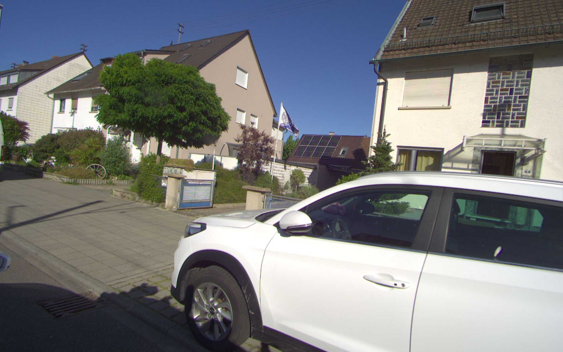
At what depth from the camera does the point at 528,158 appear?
885 centimetres

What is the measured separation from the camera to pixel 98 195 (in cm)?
989

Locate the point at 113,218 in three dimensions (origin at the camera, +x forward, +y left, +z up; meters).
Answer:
(6.86, 4.02, -0.79)

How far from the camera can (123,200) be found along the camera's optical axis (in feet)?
30.3

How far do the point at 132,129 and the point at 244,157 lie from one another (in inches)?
172

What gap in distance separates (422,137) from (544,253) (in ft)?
32.3

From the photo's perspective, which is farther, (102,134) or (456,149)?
(102,134)

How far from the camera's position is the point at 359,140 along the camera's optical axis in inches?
1129

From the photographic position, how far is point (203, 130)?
977 cm

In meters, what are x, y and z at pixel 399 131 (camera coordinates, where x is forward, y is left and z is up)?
(10.86, -4.39, 1.90)

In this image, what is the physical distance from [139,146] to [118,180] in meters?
6.17

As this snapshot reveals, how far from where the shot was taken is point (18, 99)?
30557mm

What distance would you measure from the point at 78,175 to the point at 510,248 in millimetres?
15050

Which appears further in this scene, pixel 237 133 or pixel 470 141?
pixel 237 133

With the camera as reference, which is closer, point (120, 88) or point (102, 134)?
point (120, 88)

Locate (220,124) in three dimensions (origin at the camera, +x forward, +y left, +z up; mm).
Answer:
(10271, 2228, 2032)

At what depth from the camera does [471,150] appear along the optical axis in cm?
969

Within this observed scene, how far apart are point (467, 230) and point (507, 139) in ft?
28.8

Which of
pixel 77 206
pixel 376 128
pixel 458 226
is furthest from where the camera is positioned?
pixel 376 128

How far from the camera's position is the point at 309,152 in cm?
2964

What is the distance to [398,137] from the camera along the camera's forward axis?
10877 mm

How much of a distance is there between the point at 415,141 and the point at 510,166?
4.04 m

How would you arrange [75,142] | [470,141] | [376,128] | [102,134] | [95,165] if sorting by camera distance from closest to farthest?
1. [470,141]
2. [376,128]
3. [95,165]
4. [75,142]
5. [102,134]
